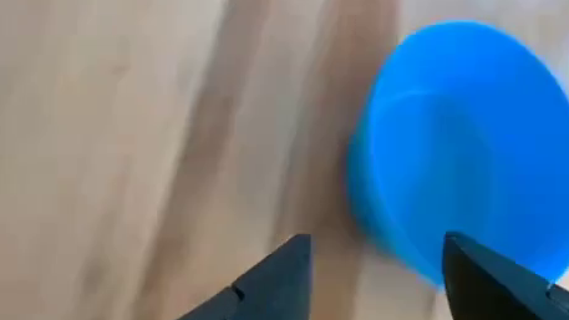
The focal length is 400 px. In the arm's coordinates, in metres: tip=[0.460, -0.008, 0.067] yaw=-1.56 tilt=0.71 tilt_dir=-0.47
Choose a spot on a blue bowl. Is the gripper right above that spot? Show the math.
Blue bowl: pixel (467, 164)
Going straight down, the gripper lands at: (306, 261)
Error right in the image: about 0.081 m
Error up in the image: about 0.050 m
Image right, in the arm's axes = (cos(yaw), sin(yaw)) = (cos(-1.56), sin(-1.56)) = (0.011, -1.000)
Image up, in the arm's axes = (-sin(yaw), cos(yaw)) = (1.000, 0.011)
Move = error right * image right + error up * image up = 0.081 * (0.011, -1.000) + 0.050 * (1.000, 0.011) = (0.051, -0.080) m
Goal = tip + move = (0.460, -0.008) + (0.051, -0.080) = (0.511, -0.088) m
Length of the move = sqrt(0.051^2 + (-0.080)^2) = 0.095 m
Lined up (within 0.02 m)? 0.095 >= 0.02, so no
